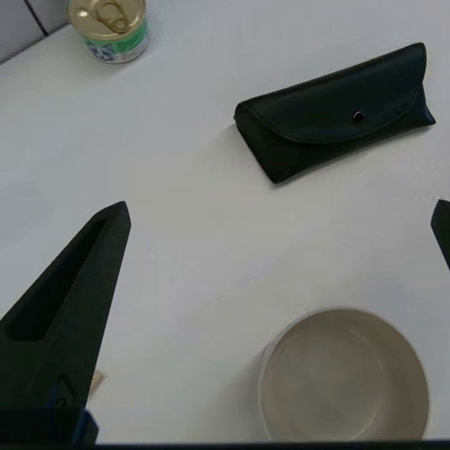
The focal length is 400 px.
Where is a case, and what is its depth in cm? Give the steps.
Location: (334, 113)
Opposite edges: (248, 147), (423, 88)
Apparent span = sqrt((423 - 248)^2 + (147 - 88)^2) = 185 px
Physical span: about 16.0 cm
Depth = focal length * physical span / apparent span = 400 * 16.0 / 185 = 34.6 cm
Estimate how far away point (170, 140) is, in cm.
35.2
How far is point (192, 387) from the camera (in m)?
0.30
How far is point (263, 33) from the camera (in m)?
0.39
